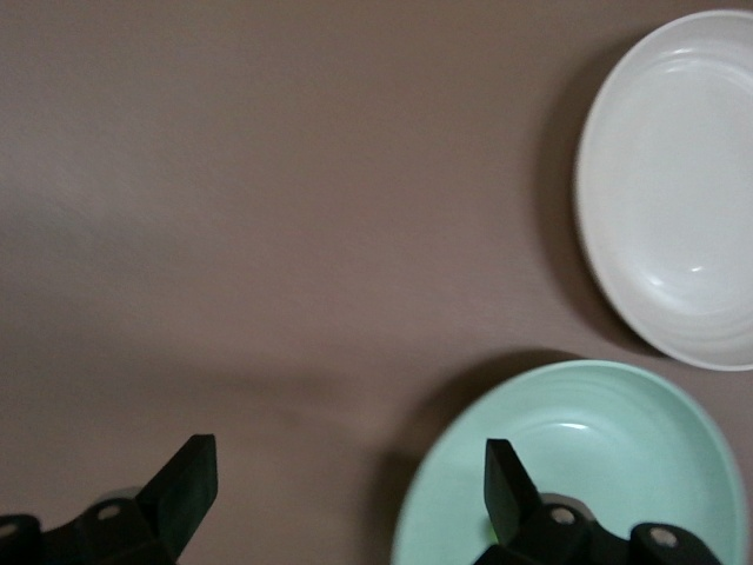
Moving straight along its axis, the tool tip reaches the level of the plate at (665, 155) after 123 millimetres.
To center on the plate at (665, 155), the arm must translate right.
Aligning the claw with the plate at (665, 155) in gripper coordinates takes 183 millimetres to the right and 132 millimetres up.
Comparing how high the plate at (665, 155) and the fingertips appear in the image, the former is higher.
